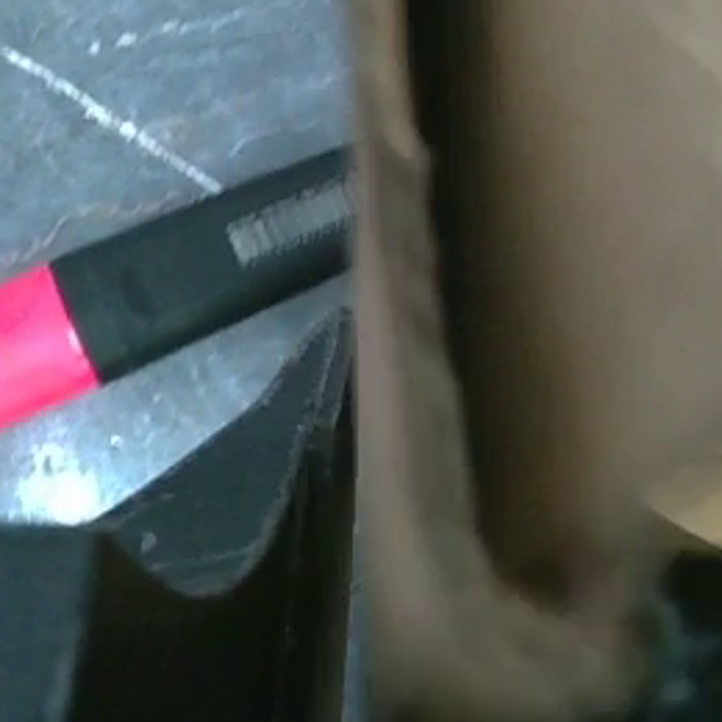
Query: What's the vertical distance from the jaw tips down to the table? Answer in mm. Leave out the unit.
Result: 85
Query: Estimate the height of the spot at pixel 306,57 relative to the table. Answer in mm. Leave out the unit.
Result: 0
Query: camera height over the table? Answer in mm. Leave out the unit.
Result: 234
